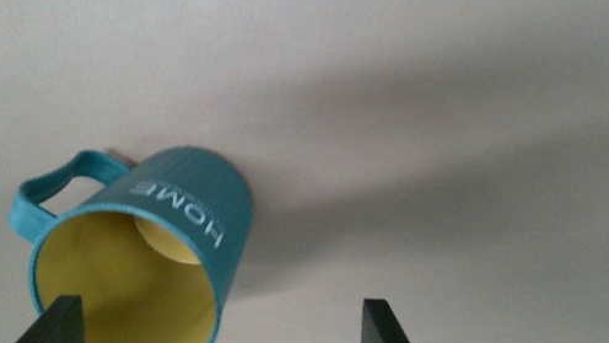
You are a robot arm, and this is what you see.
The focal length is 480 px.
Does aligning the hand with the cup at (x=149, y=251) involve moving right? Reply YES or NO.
NO.
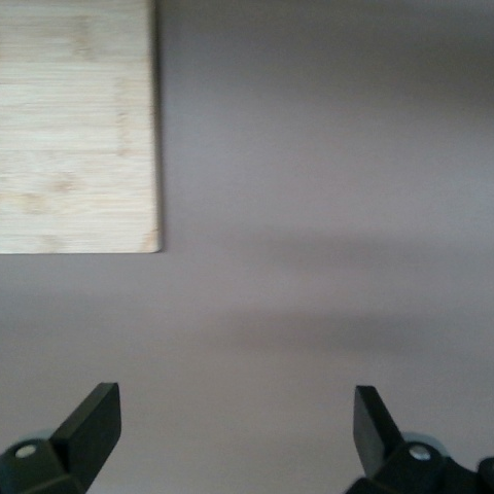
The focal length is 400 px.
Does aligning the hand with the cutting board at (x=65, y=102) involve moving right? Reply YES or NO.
NO.
